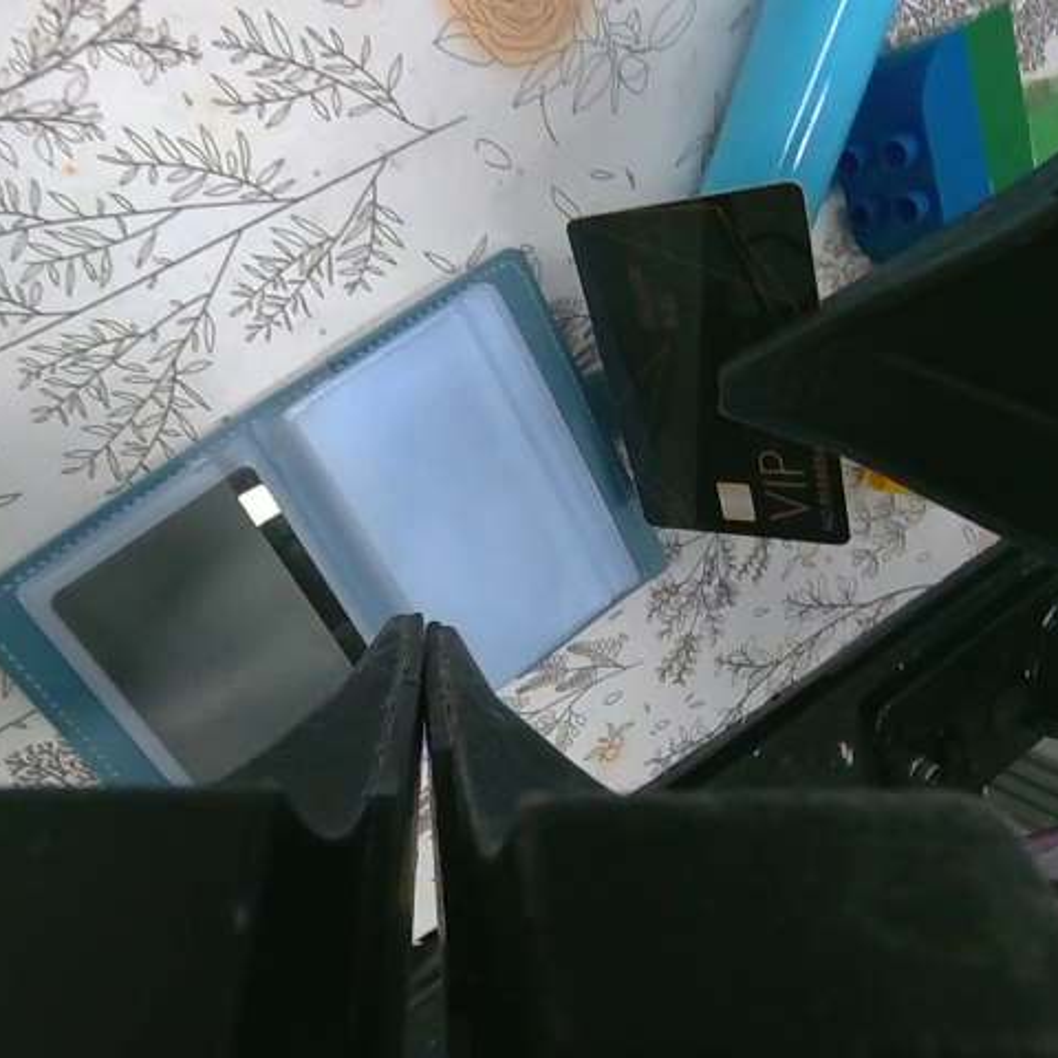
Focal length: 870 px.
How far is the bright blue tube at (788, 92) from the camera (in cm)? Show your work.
Real span ≈ 3.1 cm
Endpoints: (738, 76), (853, 114)
Span in pixels = √((853 − 738)² + (114 − 76)²) = 121 px
Distance from the camera = focal length × real span ÷ span in pixels = 870 × 3.1 ÷ 121 = 22.3 cm
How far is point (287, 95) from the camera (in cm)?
19.6
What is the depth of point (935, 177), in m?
0.236
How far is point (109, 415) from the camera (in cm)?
19.6
